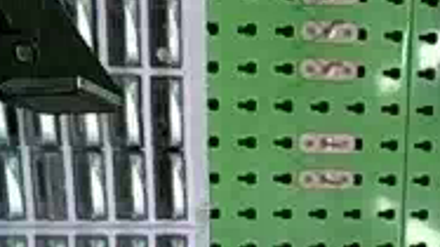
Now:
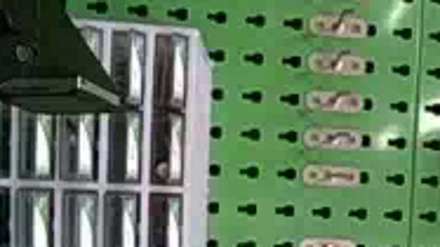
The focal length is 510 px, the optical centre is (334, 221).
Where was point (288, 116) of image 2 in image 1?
[283, 10]
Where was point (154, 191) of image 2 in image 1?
[155, 75]
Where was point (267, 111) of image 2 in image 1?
[262, 6]
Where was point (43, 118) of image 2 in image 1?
hidden
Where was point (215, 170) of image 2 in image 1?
[213, 67]
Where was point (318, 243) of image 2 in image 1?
[317, 138]
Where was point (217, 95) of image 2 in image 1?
out of view
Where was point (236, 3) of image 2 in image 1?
out of view
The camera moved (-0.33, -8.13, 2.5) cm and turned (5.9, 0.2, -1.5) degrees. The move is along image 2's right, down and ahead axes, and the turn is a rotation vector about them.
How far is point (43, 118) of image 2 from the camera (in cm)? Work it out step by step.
Match in image 1: hidden, so can't triangulate
Estimated depth ≈ 54.4 cm
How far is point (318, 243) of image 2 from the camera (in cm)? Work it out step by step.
Match in image 1: (317, 138)
Lens distortion: small
Corrected for the turn = (317, 138) rotated by (-5.9, -0.2, 1.5) degrees = (317, 191)
Disparity in y = 191 - 243 = -52 px
Pixels from centre = 191 - 221 = -30 px
Depth = (focal length × move down - pixels from centre × move ahead) / disparity = (510 × (-8.13) - (-30) × 2.5) / (-52) = (-4146.3 - (-75)) / (-52) = -4071.3 / (-52) = 78.3 cm
